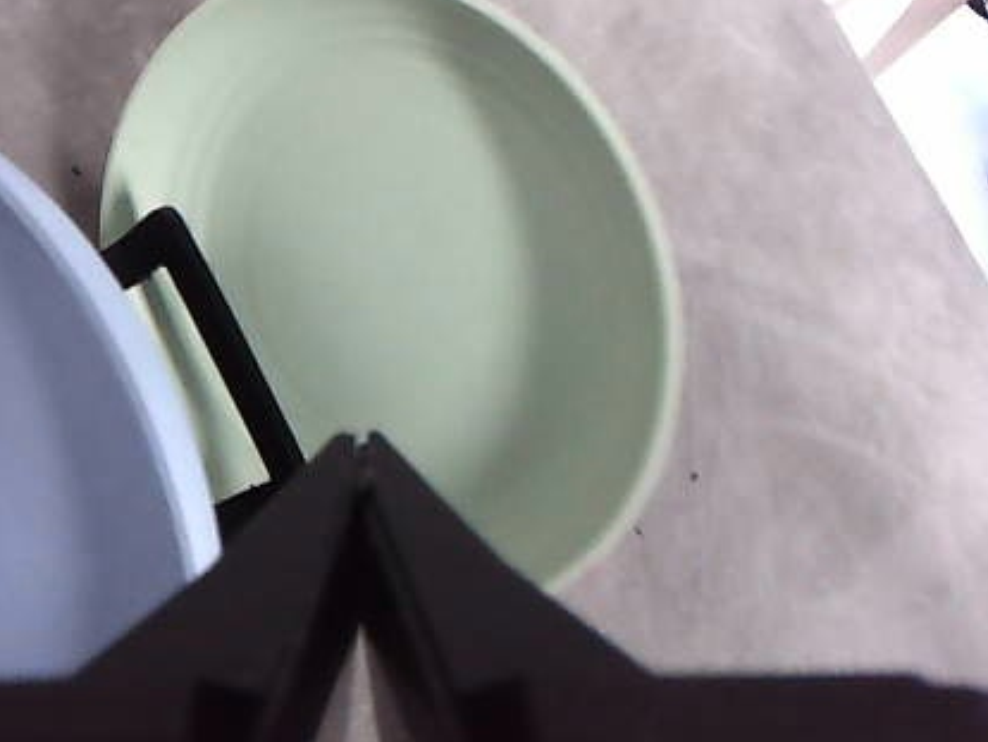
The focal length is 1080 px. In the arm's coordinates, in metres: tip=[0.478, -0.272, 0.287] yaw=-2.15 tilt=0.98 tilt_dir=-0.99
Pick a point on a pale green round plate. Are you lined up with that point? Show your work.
Pale green round plate: pixel (421, 213)
Going straight down, the gripper lands at: (23, 672)
Error right in the picture ≈ 0.094 m
Error up in the picture ≈ 0.133 m
Picture right, in the arm's axes = (cos(yaw), sin(yaw)) = (cos(-2.15), sin(-2.15)) = (-0.547, -0.837)
Picture up, in the arm's axes = (-sin(yaw), cos(yaw)) = (0.837, -0.547)
Move = error right × picture right + error up × picture up = 0.094 × (-0.547, -0.837) + 0.133 × (0.837, -0.547) = (0.060, -0.151) m
Goal = tip + move = (0.478, -0.272) + (0.060, -0.151) = (0.538, -0.423) m
Length of the move = √(0.060² + (-0.151)²) = 0.162 m
Lined up (within 0.02 m)? 0.162 ≥ 0.02, so no
